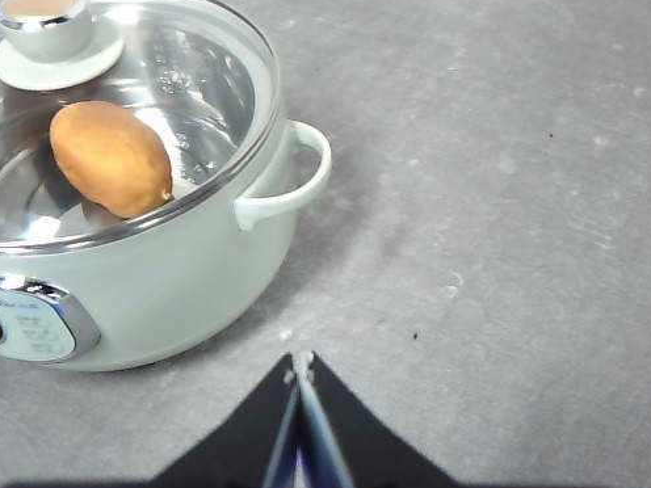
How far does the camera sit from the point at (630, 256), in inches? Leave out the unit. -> 17.1
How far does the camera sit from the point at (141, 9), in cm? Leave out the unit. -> 40.4
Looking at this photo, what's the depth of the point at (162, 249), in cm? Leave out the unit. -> 29.4
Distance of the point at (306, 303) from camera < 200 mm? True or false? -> false
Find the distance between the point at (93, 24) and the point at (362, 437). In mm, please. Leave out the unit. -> 294
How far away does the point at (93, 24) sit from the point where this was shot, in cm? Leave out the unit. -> 31.2
